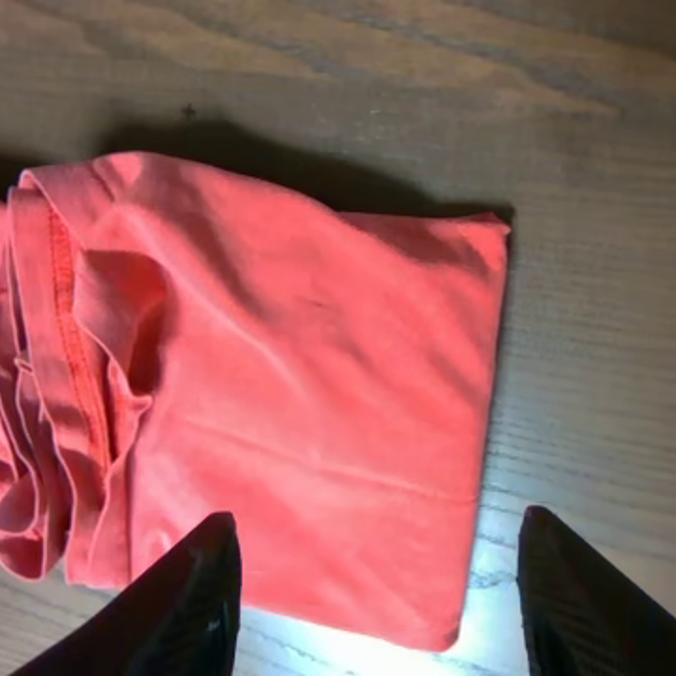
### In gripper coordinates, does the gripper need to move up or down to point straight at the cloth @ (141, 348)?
Down.

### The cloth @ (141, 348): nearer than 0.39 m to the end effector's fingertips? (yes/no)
Yes.

